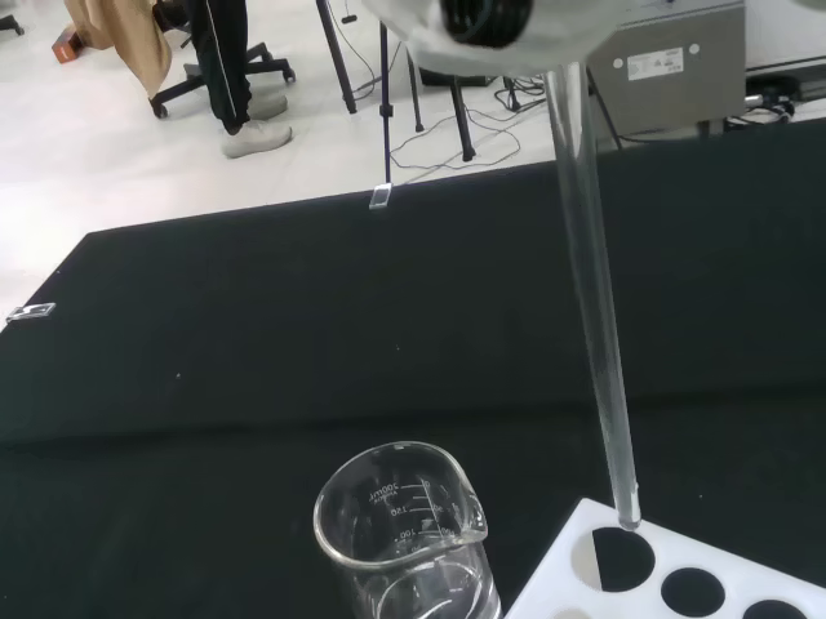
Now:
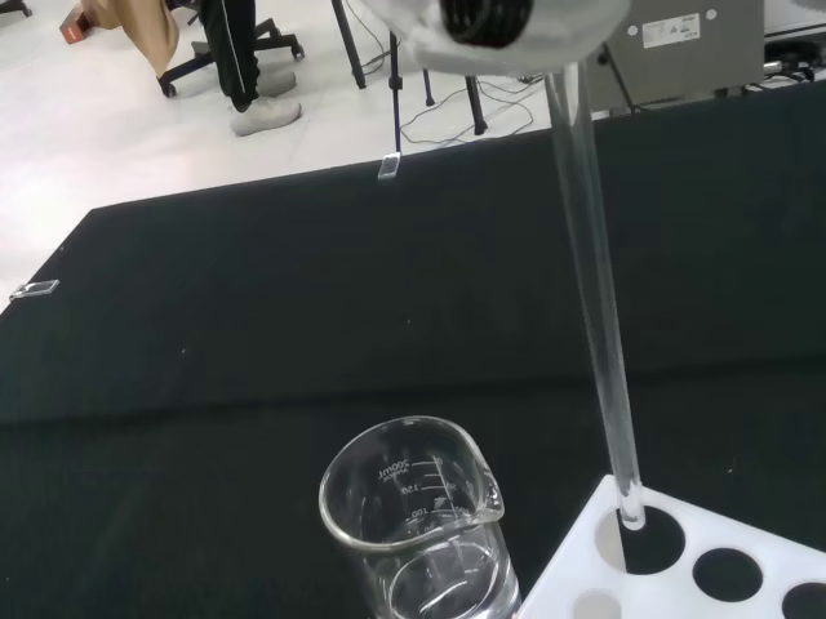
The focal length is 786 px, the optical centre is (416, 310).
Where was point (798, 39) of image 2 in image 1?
[778, 73]
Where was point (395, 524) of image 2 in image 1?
[385, 543]
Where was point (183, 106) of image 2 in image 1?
[175, 127]
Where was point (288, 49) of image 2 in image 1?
[280, 73]
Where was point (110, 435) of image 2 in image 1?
[106, 456]
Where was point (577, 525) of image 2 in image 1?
[555, 546]
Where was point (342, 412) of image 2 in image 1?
[333, 435]
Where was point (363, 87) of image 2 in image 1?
[353, 111]
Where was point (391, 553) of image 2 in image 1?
[381, 572]
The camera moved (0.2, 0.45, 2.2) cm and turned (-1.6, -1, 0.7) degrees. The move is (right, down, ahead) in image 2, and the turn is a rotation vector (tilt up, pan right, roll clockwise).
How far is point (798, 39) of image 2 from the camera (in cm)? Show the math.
In image 1: (778, 73)
Lens distortion: small
Without the rotation = (778, 73) rotated by (1.6, 1, -0.7) degrees = (795, 42)
Disparity in x = 795 - 798 = -3 px, too small to triangulate
Depth ≈ 231.2 cm
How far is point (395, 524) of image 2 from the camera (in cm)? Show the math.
In image 1: (385, 543)
Lens distortion: small
Without the rotation = (385, 543) rotated by (1.6, 1, -0.7) degrees = (402, 519)
Disparity in x = 402 - 395 = 7 px, too small to triangulate
Depth ≈ 36.7 cm
